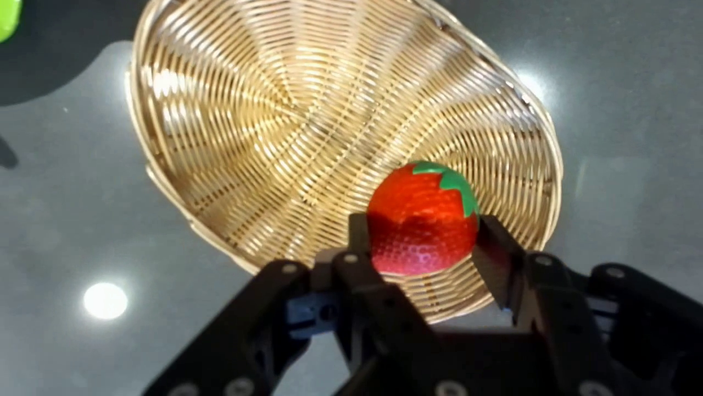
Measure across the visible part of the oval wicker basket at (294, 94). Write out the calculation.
Real size ≈ 20.3 cm
Edge pixels: (139, 136), (555, 136)
Size in pixels = 555 - 139 = 416 px
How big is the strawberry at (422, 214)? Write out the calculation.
Real size ≈ 4.4 cm
Edge pixels: (416, 162), (429, 272)
Size in pixels = √((429 - 416)² + (272 - 162)²) = 111 px
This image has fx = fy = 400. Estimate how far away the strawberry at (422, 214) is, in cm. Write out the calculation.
Depth = focal length × real size / size in pixels = 400 × 4.4 / 111 = 15.9 cm
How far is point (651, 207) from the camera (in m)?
0.289
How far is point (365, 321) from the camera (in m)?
0.095
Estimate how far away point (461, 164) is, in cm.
25.5
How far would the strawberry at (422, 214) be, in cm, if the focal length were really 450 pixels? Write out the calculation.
Depth = focal length × real size / size in pixels = 450 × 4.4 / 111 = 17.8 cm
